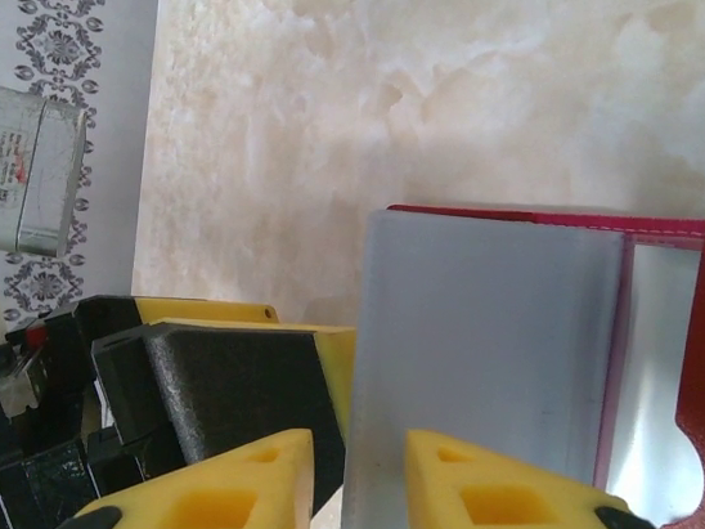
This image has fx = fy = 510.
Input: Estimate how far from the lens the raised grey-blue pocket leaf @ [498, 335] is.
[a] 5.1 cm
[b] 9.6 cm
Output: b
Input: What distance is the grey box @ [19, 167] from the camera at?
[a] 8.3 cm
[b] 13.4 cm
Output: b
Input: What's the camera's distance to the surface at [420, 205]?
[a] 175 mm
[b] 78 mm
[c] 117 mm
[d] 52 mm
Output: a
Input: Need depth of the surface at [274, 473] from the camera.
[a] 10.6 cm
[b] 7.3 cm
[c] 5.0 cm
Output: b
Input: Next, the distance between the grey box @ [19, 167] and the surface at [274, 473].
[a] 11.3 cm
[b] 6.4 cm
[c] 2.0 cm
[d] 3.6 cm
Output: a
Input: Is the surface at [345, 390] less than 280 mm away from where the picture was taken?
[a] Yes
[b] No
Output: a
